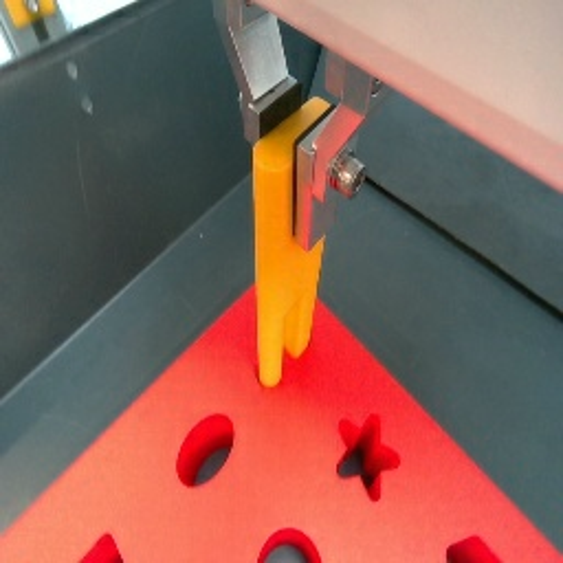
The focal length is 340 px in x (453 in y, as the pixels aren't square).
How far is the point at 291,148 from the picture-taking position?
12.6cm

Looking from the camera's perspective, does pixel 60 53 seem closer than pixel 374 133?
Yes

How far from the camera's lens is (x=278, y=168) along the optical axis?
122mm

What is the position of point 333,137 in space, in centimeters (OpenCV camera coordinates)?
(1.9, -3.5, 11.2)

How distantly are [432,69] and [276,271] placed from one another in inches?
3.72

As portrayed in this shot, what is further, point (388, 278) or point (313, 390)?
point (388, 278)

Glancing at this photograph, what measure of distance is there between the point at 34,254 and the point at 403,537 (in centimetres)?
28.7

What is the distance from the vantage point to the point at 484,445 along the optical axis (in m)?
0.252

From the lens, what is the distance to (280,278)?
0.155 m

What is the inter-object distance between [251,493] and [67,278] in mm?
202

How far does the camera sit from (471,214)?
1.086ft

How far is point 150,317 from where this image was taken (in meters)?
0.303

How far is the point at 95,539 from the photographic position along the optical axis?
179 millimetres

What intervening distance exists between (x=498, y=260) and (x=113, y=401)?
35.3 cm

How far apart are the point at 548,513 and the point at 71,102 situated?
39.8 centimetres

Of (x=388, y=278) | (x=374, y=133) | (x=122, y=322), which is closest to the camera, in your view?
(x=122, y=322)

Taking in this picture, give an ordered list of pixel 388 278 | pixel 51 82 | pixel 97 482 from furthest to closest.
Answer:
pixel 388 278, pixel 51 82, pixel 97 482

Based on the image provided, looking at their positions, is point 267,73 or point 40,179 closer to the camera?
point 267,73

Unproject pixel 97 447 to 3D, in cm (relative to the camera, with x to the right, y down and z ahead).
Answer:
(-10.7, 7.5, 20.5)

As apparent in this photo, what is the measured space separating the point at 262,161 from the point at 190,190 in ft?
0.771

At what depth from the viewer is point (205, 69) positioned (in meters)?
0.315

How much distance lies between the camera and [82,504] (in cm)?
18.9

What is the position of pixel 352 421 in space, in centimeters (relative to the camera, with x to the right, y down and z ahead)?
(4.8, 6.5, 21.2)
